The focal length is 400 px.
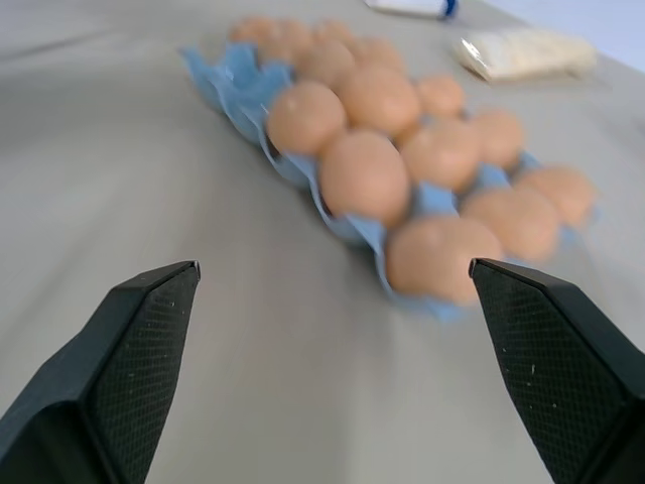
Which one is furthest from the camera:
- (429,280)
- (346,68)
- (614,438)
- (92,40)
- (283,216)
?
(92,40)

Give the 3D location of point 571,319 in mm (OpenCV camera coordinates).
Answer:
(43, 13, 67)

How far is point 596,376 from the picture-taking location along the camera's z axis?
6.0 centimetres

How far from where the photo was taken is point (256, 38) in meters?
0.328

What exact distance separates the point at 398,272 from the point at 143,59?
267 mm

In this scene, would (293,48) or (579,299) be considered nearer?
(579,299)

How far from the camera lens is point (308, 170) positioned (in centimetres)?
19.3

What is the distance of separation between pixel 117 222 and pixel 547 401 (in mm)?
183

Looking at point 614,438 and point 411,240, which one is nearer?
point 614,438

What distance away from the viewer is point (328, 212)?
192 mm

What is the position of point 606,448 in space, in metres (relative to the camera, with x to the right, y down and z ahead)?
(0.043, 0.031, 0.059)

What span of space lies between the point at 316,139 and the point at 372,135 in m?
0.027

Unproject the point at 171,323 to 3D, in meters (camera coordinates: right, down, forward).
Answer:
(-0.031, 0.018, 0.084)

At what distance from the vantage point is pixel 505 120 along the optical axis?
0.238 metres

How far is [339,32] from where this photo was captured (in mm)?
302

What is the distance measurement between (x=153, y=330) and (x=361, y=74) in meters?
0.199

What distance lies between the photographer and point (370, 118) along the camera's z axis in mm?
221

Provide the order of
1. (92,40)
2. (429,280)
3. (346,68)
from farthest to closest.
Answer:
1. (92,40)
2. (346,68)
3. (429,280)

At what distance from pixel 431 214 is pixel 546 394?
124 mm

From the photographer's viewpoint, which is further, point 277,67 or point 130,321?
point 277,67

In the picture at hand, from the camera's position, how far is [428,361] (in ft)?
0.534

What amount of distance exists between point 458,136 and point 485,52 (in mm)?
264

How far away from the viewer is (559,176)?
0.214 meters
